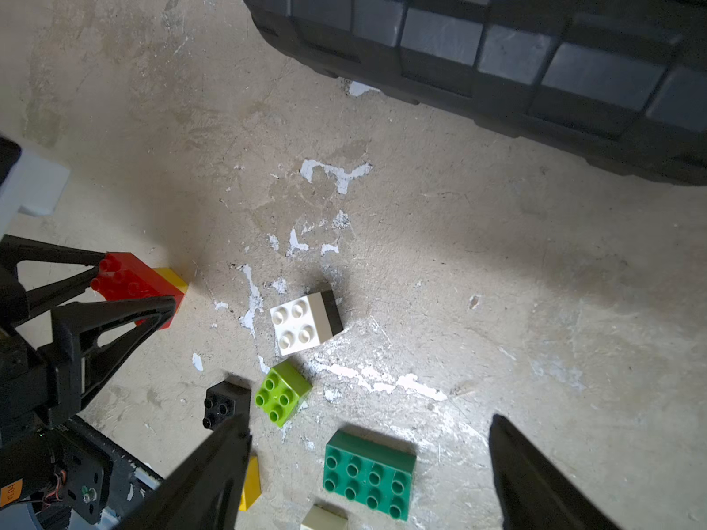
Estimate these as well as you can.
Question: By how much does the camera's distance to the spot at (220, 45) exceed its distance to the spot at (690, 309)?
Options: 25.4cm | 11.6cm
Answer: 11.6cm

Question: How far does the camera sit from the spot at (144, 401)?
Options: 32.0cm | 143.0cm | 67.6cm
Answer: 32.0cm

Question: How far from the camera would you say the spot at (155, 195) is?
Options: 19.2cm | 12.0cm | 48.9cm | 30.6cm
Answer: 30.6cm

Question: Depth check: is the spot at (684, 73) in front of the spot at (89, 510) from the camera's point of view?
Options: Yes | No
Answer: Yes

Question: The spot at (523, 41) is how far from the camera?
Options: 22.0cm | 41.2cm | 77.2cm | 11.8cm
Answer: 11.8cm

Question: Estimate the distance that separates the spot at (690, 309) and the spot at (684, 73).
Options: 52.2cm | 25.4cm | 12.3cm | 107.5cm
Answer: 12.3cm

